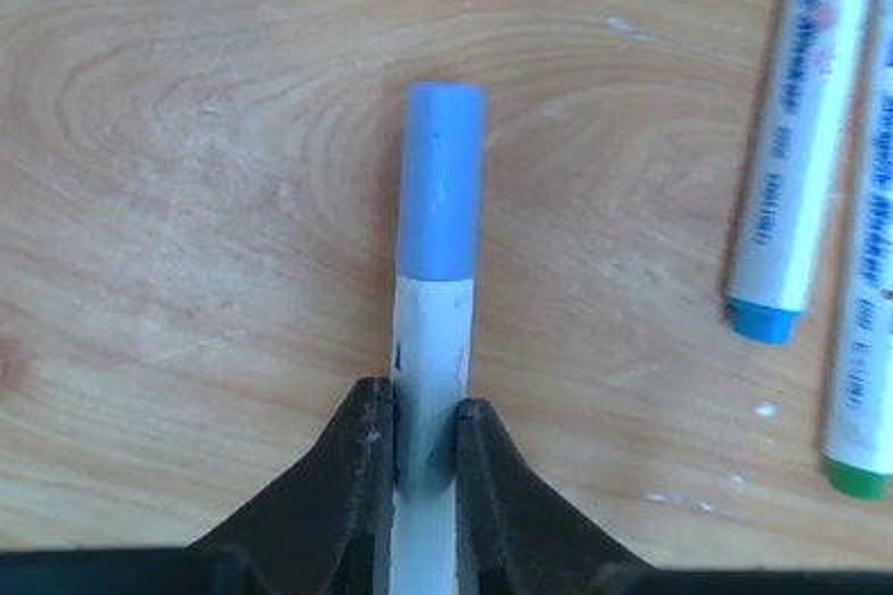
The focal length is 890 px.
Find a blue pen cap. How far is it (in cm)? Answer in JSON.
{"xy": [446, 110], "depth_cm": 13.3}
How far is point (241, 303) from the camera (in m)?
0.16
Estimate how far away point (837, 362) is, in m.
0.16
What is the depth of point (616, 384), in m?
0.17
